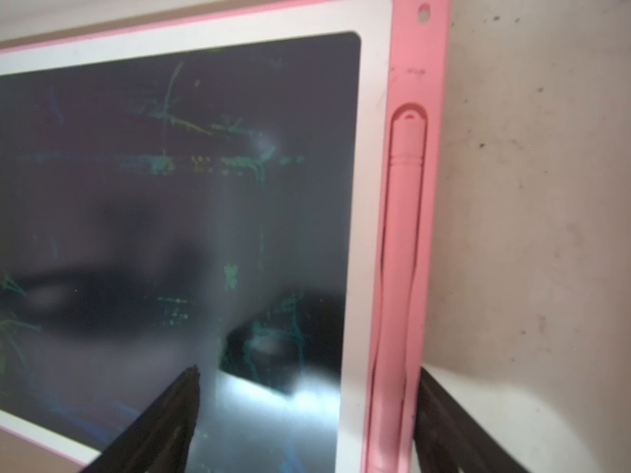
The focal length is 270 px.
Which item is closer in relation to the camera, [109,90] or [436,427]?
[436,427]

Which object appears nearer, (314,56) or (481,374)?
(314,56)

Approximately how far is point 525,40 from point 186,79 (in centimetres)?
11.4

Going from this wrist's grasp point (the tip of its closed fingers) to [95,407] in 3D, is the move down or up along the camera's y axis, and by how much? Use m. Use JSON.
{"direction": "down", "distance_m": 0.025}

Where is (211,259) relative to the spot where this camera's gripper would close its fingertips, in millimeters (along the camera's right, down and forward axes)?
(-34, -41, 2)

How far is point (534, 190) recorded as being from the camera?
0.09 metres

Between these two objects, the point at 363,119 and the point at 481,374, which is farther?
the point at 481,374

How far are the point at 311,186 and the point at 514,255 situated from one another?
0.07 metres

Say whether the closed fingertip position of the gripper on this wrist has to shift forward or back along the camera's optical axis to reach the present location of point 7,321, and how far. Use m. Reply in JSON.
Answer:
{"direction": "forward", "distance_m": 0.030}

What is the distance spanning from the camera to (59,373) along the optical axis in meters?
0.12

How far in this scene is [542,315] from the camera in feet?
0.32

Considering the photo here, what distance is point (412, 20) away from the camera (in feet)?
0.25

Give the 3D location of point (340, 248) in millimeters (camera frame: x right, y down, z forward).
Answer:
(8, 4, 87)

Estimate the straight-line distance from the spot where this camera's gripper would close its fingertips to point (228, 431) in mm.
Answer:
37

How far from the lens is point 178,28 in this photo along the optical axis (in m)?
0.09

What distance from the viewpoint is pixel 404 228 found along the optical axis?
0.08 m

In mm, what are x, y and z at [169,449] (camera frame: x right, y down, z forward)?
(-44, 59, 77)

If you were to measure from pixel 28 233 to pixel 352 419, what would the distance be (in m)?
0.16

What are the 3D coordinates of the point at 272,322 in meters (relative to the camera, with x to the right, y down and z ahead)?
(-0.016, 0.029, 0.095)

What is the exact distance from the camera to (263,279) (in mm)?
94

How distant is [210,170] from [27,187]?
9.7 centimetres

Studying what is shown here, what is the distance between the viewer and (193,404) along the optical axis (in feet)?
0.31

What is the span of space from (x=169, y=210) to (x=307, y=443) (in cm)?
9.5

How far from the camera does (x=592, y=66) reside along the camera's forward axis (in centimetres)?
8.5

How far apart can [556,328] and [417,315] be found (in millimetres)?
54
